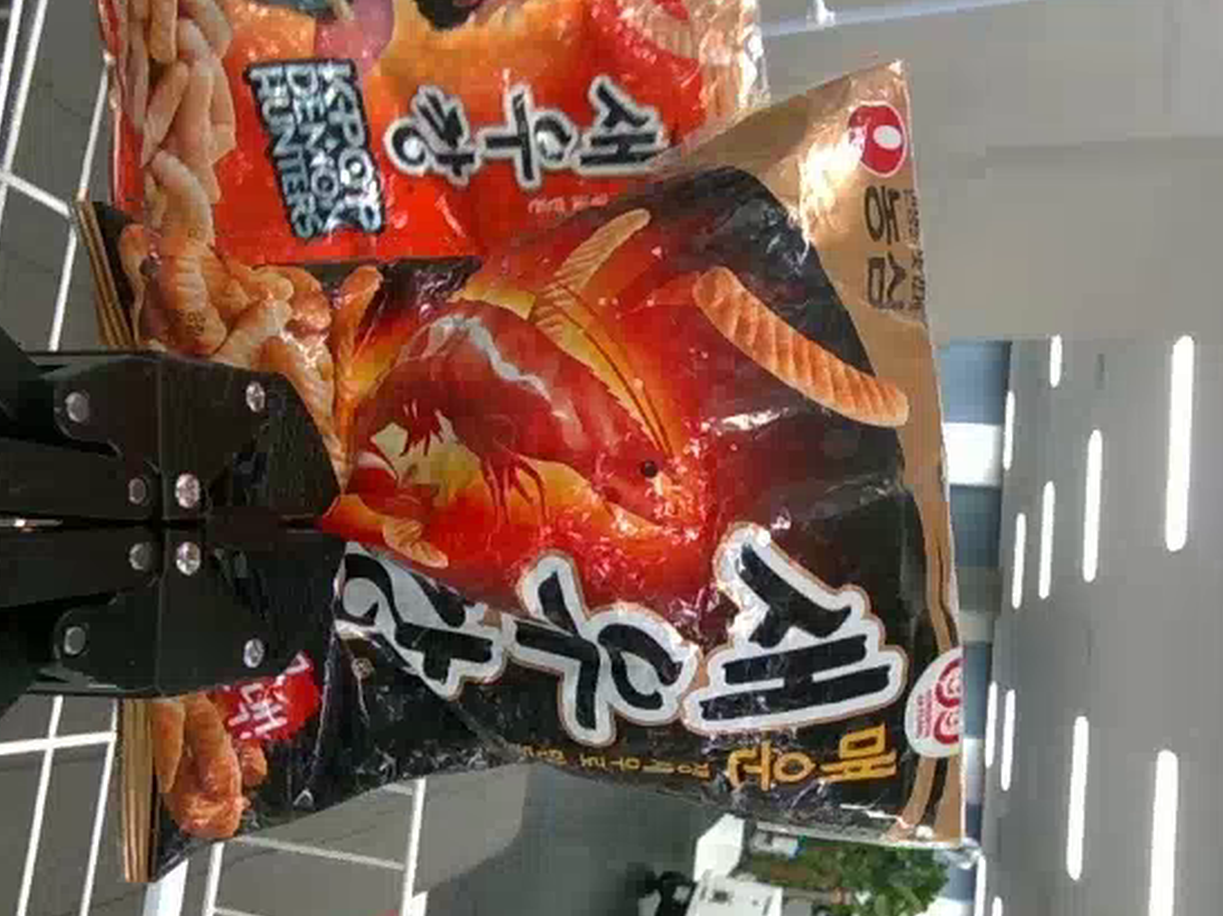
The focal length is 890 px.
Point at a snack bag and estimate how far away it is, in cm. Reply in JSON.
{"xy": [305, 122], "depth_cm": 26.4}
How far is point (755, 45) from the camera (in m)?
0.279
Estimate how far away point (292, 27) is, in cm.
25.8
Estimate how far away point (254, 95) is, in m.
0.259
